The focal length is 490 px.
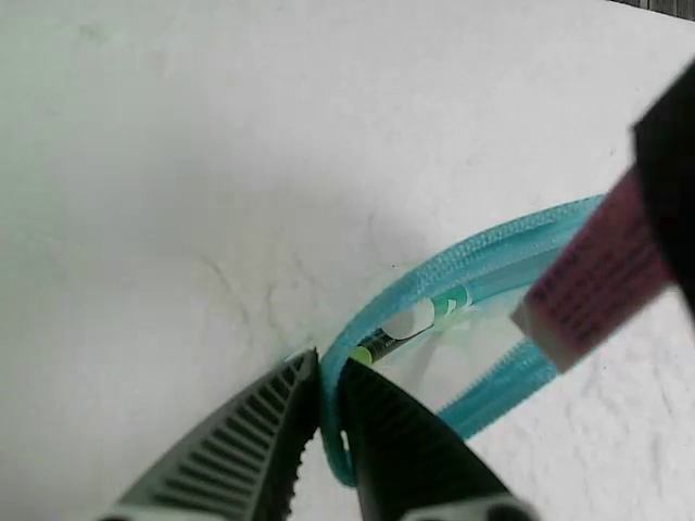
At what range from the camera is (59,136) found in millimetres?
337

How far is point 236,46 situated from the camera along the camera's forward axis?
354 millimetres

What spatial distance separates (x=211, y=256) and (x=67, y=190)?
0.108 meters

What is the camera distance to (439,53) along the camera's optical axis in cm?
35.5

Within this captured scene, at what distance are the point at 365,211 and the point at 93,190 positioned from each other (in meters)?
0.182

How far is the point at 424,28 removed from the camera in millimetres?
360

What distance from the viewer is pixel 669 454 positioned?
297 mm

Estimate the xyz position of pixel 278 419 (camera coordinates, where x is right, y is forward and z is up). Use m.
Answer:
(-0.014, 0.103, -0.033)

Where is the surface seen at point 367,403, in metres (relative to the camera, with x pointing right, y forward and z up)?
(0.005, 0.114, -0.032)

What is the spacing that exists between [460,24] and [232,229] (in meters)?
0.223

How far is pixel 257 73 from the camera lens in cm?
35.0

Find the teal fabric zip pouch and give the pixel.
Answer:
(466, 255)

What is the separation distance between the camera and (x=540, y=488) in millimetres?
292

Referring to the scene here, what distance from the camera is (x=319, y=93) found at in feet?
1.138

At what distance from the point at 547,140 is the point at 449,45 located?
0.325ft
